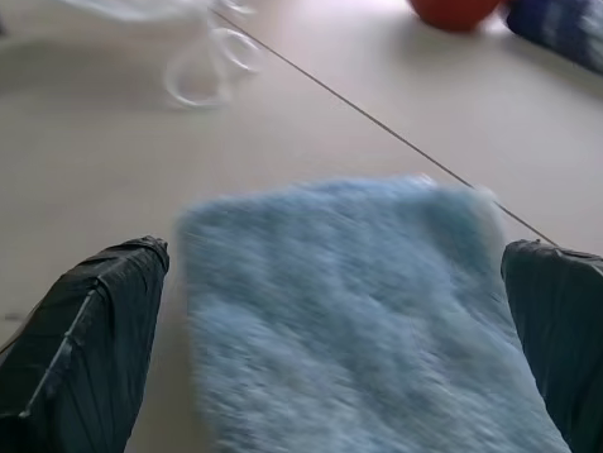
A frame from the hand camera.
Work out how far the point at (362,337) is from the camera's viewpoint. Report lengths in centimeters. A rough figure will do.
It's about 16 centimeters away.
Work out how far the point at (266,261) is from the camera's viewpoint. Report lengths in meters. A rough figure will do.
It's roughly 0.17 meters from the lens.
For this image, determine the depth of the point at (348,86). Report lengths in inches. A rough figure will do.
13 inches or so.
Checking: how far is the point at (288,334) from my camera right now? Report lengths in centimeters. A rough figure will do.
Maybe 16 centimeters.
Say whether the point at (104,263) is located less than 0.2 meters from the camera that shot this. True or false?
true
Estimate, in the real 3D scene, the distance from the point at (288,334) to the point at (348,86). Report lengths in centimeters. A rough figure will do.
About 22 centimeters, straight-line.
